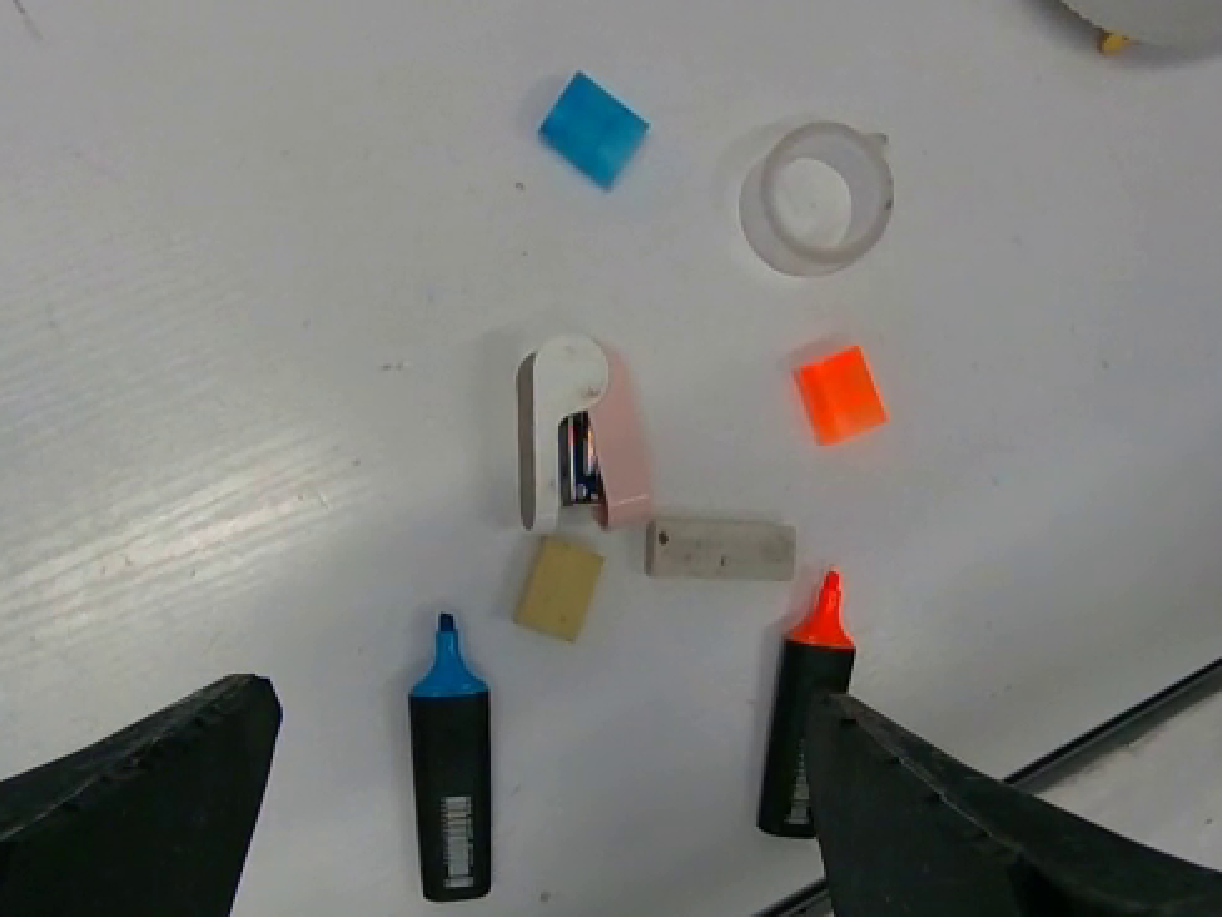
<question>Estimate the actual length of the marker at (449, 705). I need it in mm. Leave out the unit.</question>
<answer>99</answer>
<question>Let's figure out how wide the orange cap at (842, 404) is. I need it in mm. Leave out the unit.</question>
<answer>26</answer>
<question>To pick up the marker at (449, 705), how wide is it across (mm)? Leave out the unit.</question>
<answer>25</answer>
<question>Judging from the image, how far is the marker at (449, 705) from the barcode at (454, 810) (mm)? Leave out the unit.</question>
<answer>37</answer>
